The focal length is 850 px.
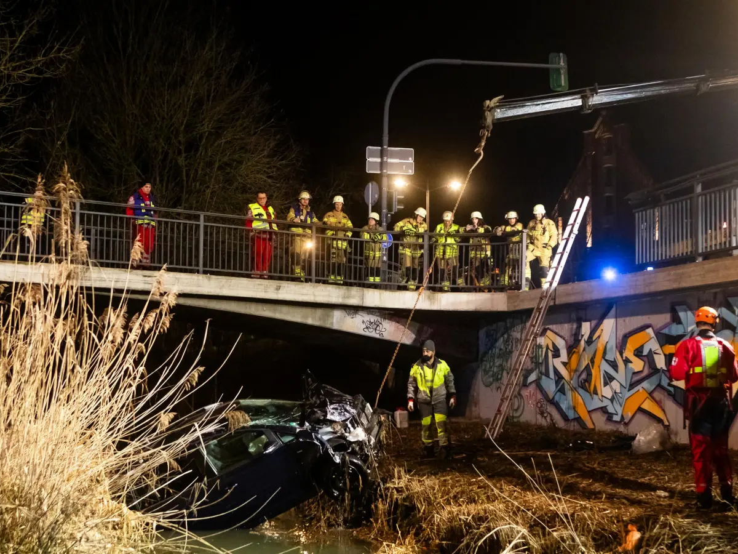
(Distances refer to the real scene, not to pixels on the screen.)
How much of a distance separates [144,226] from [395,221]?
27.5 m

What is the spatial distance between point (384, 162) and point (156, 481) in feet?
35.3

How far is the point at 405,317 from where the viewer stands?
1741cm

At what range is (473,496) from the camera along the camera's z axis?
29.3 ft

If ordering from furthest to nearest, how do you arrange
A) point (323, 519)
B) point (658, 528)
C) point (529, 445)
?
point (529, 445), point (323, 519), point (658, 528)

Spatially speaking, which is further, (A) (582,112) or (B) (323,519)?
(A) (582,112)

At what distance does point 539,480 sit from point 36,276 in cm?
587

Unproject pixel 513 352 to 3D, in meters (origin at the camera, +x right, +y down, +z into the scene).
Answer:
(2.83, 1.48, 16.66)

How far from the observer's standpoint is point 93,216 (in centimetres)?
1622

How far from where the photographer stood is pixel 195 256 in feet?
53.5

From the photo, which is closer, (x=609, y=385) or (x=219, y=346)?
(x=609, y=385)

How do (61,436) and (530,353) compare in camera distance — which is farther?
(530,353)

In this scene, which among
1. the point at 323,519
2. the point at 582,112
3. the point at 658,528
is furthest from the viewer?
the point at 582,112

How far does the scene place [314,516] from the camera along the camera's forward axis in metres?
9.46

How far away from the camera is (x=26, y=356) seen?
6.21 metres

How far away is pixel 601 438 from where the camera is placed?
13195mm

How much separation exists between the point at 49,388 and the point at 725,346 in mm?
5936

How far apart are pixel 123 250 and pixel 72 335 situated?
849cm

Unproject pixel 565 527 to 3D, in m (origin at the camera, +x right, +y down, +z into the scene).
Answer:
(1.68, 2.14, 7.25)

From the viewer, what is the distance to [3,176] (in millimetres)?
19484

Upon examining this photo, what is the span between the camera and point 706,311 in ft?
27.1

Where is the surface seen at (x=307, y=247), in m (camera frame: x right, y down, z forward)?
(-1.19, -0.58, 16.39)

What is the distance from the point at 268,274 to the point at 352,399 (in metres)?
6.45
